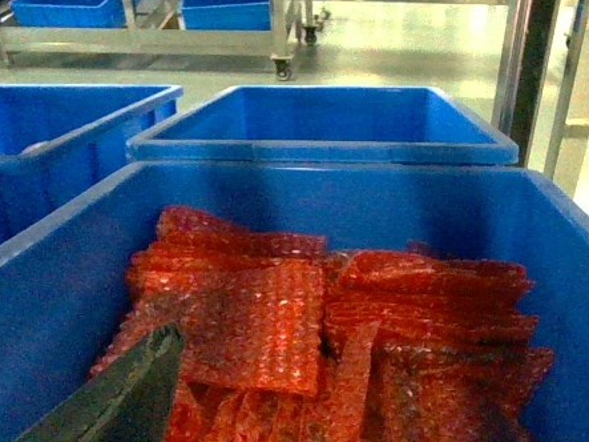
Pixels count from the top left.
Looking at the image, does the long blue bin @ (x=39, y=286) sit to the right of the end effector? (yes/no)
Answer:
No
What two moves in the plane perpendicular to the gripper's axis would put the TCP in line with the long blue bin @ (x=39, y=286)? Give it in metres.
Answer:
0.186 m to the left and 0.111 m down
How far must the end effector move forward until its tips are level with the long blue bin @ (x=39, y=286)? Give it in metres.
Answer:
0.164 m
